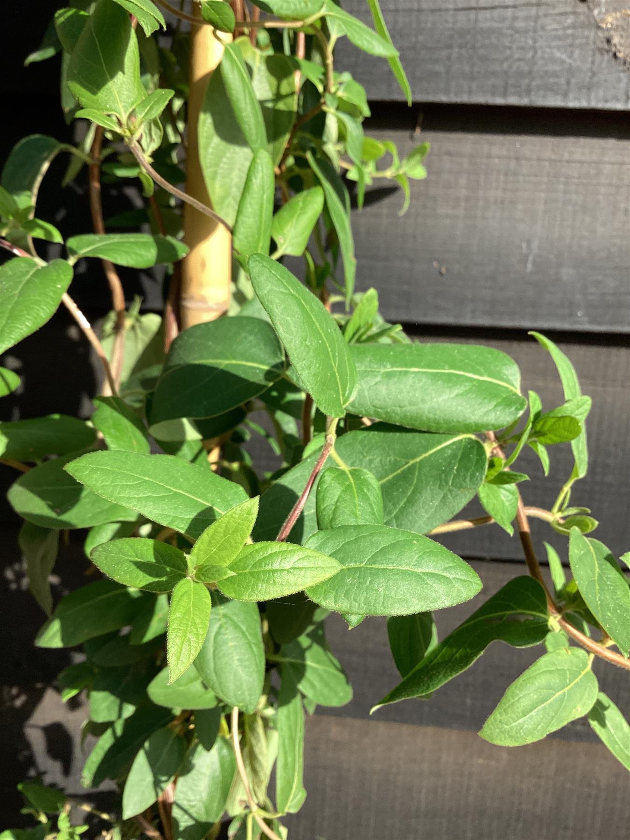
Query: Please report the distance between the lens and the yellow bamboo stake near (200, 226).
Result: 30.5 centimetres.
